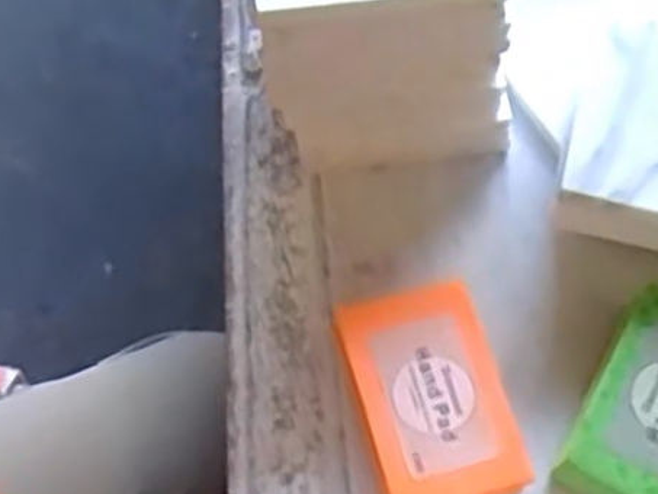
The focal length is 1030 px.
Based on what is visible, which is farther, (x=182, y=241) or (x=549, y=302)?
(x=182, y=241)

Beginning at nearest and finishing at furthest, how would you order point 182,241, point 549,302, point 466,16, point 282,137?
point 466,16 → point 549,302 → point 282,137 → point 182,241

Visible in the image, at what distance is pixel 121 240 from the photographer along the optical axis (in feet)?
4.627

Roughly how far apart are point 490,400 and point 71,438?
0.864 feet

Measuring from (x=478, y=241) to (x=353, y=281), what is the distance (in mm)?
64

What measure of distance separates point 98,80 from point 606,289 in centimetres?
121.7

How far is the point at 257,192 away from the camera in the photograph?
0.527 metres

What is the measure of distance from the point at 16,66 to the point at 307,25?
4.184ft

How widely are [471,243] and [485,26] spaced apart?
117 millimetres

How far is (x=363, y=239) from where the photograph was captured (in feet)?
1.663

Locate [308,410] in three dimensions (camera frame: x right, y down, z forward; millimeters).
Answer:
(-9, 75, 468)

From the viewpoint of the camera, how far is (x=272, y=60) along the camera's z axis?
0.443 metres

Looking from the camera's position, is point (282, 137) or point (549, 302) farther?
point (282, 137)

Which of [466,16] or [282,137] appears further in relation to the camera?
[282,137]

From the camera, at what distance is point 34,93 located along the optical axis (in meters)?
1.572

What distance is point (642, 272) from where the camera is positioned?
0.475m

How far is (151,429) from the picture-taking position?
0.582 meters

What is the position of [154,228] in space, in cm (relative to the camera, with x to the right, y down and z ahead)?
(-23.9, -2.5, 141.6)

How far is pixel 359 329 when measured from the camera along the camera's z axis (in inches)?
17.69

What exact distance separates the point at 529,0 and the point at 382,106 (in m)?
0.171

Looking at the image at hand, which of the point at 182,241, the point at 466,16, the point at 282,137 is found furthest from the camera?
the point at 182,241

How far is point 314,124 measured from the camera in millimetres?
483

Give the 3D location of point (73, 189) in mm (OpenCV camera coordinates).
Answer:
(-366, -82, 1477)
